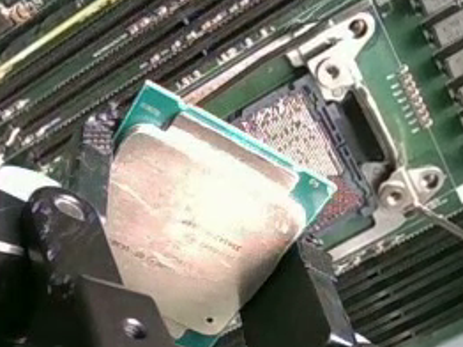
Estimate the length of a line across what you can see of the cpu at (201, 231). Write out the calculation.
Physical size ≈ 4.0 cm
Opposite edges: (108, 180), (270, 270)
Apparent size = √((270 - 108)² + (270 - 180)²) = 185 px
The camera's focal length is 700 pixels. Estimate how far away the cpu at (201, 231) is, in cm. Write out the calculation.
Distance from the camera = focal length · physical size / apparent size = 700 · 4.0 / 185 = 15.1 cm
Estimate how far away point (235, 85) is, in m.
0.20
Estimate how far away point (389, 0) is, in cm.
19.6
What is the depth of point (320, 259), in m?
0.15
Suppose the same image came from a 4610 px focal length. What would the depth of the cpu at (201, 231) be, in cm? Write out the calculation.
Distance from the camera = focal length · physical size / apparent size = 4610 · 4.0 / 185 = 99.7 cm
